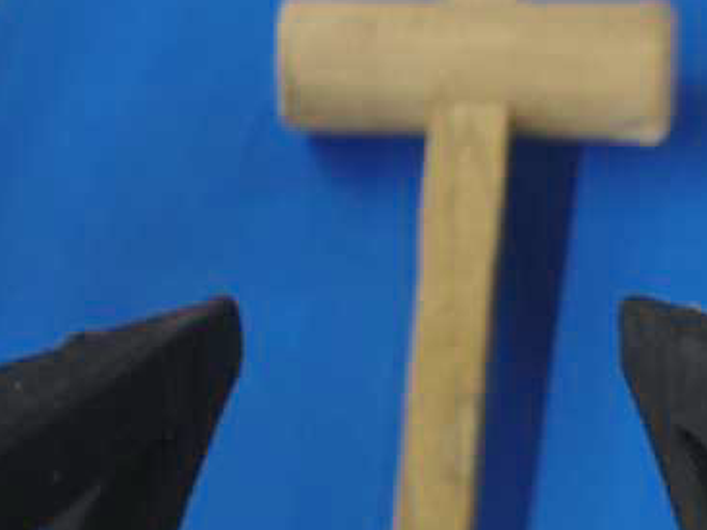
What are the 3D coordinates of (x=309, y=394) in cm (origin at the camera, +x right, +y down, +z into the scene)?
(-1.2, 3.5, 33.7)

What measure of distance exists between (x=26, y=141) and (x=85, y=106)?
0.022m

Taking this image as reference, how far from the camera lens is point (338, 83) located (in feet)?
1.149

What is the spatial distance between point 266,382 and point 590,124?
0.370 feet

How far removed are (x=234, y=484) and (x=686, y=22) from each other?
0.647 ft

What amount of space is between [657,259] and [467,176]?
0.058 metres

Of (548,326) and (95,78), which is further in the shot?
(95,78)

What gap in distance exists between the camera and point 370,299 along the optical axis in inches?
13.75

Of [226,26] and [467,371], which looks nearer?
[467,371]

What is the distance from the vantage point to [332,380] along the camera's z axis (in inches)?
13.31

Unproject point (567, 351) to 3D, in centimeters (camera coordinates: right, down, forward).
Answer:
(5.6, 2.3, 32.7)

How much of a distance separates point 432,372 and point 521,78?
3.43 inches

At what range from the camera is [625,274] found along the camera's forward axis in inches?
13.26

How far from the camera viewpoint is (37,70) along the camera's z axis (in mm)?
423

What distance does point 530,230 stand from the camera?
0.351 metres

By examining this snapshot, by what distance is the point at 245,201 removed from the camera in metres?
0.377

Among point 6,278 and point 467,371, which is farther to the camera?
point 6,278

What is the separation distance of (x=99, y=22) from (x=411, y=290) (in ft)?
0.522

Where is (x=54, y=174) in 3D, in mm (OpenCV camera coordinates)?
(-92, -28, 396)

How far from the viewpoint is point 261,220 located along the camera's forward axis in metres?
0.372

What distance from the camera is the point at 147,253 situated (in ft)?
1.221
